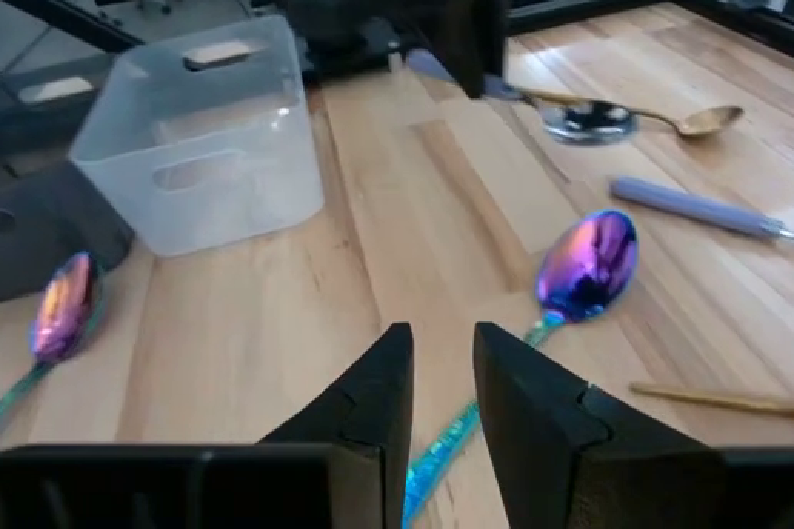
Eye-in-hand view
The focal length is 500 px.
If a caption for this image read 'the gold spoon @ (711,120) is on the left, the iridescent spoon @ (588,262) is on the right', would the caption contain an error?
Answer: yes
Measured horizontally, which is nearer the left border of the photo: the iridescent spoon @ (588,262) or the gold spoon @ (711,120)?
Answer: the iridescent spoon
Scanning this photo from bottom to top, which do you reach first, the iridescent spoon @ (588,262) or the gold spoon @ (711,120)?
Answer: the iridescent spoon
